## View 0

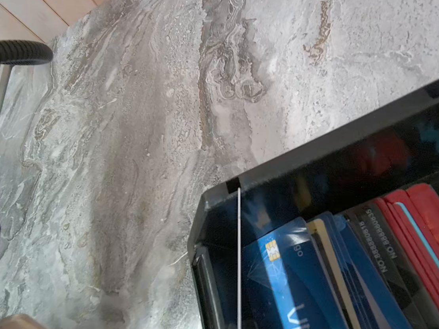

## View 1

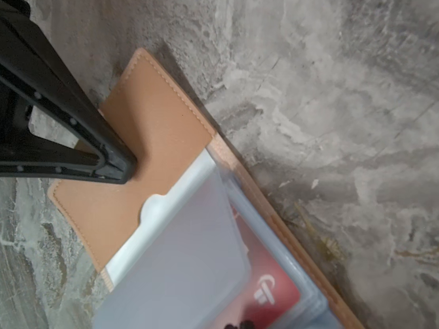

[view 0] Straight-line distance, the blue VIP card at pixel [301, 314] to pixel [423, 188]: 0.094 m.
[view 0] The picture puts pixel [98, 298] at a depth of 0.229 m.
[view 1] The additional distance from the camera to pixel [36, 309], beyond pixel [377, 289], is 0.103 m.
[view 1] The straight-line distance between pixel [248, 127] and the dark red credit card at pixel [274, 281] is 0.061 m.
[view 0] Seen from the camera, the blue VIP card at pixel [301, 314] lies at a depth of 0.139 m.
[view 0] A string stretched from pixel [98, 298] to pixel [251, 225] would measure 0.163 m.
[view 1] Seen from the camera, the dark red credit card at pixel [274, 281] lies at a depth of 0.089 m.
